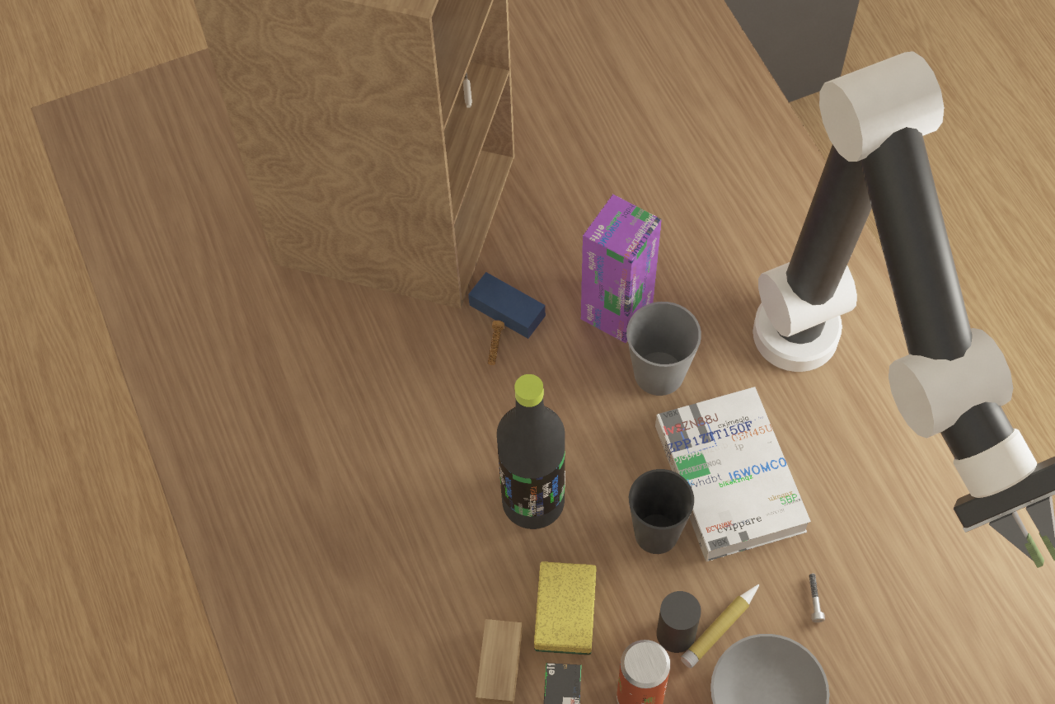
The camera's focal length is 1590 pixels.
What is the depth value of the cup at (659, 509)? (Unit: feet) Round it. 6 feet
Can you tell how far the sponge at (565, 608) is from the camera? (Unit: feet) Round it. 6 feet
What distance separates the marker at (718, 628) from the camera? (Unit: feet) Round it. 6 feet
Does the block at (499, 662) fall at a range of less than 10 feet from the camera? yes
